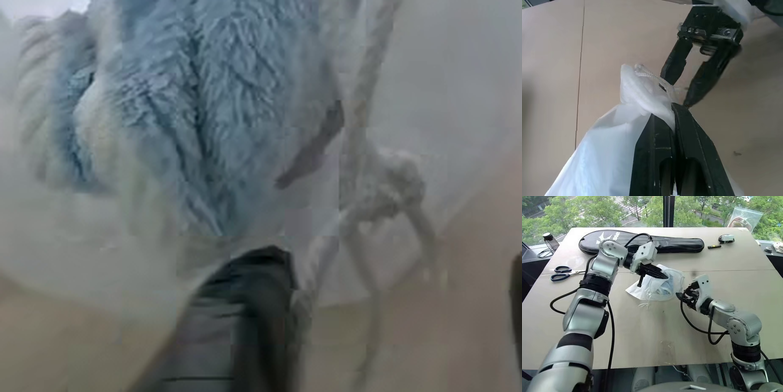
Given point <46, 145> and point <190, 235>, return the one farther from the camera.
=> point <46, 145>
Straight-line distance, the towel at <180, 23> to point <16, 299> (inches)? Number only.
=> 4
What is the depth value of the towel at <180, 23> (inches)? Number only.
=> 4
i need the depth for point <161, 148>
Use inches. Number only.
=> 4
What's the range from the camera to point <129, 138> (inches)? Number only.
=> 4
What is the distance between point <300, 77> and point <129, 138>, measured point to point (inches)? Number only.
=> 1
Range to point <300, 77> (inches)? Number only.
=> 4
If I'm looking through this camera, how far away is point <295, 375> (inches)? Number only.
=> 3
